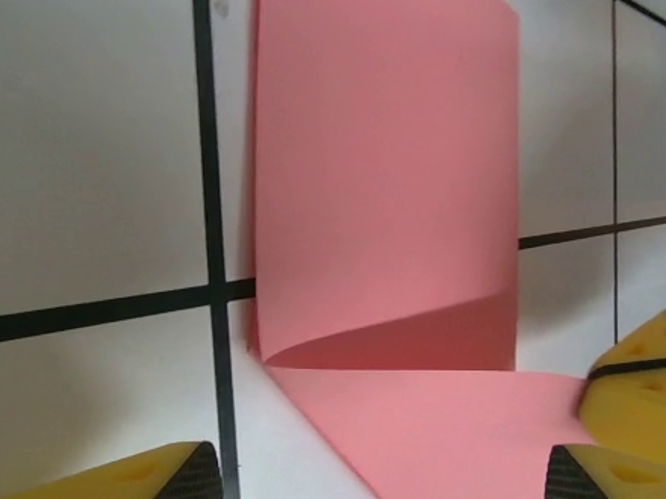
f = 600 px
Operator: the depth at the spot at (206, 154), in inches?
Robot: Roughly 4.5 in.
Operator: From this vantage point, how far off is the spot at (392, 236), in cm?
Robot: The spot at (392, 236) sits about 15.2 cm away.
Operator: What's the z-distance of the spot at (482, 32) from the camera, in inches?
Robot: It's about 7.0 in away.
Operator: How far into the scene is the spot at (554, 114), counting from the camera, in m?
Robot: About 0.211 m.
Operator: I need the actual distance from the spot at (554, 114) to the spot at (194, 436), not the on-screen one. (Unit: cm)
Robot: That's roughly 16.7 cm.
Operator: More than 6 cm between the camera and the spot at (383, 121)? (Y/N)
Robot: Y
